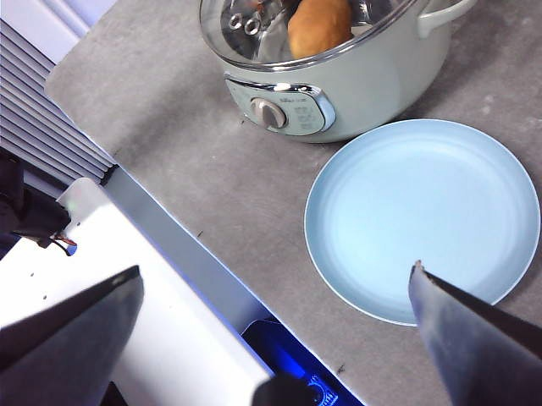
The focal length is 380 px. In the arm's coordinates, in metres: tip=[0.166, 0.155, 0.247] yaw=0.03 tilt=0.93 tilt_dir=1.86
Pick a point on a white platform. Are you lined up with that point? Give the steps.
White platform: pixel (174, 330)
Where the gripper would land, going straight down: (365, 362)
Offset right in the image ~ -0.204 m
Offset up in the image ~ 0.040 m
Image right, in the arm's axes = (cos(yaw), sin(yaw)) = (cos(0.03), sin(0.03)) = (1.000, 0.030)
Image up, in the arm's axes = (-sin(yaw), cos(yaw)) = (-0.030, 1.000)
Move = offset right * image right + offset up * image up = -0.204 * (1.000, 0.030) + 0.040 * (-0.030, 1.000) = (-0.205, 0.034) m
Target = tip + move = (0.166, 0.155) + (-0.205, 0.034) = (-0.039, 0.189) m
Length of the move = sqrt((-0.205)**2 + 0.034**2) = 0.208 m
Lined up (within 0.02 m)? 0.208 >= 0.02, so no
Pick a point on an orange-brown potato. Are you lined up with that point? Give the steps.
Orange-brown potato: pixel (321, 25)
Where the gripper would land, going straight down: (365, 362)
Offset right in the image ~ 0.003 m
Offset up in the image ~ 0.298 m
Image right, in the arm's axes = (cos(yaw), sin(yaw)) = (cos(0.03), sin(0.03)) = (1.000, 0.030)
Image up, in the arm's axes = (-sin(yaw), cos(yaw)) = (-0.030, 1.000)
Move = offset right * image right + offset up * image up = 0.003 * (1.000, 0.030) + 0.298 * (-0.030, 1.000) = (-0.006, 0.298) m
Target = tip + move = (0.166, 0.155) + (-0.006, 0.298) = (0.160, 0.453) m
Length of the move = sqrt((-0.006)**2 + 0.298**2) = 0.298 m
Lined up (within 0.02 m)? 0.298 >= 0.02, so no
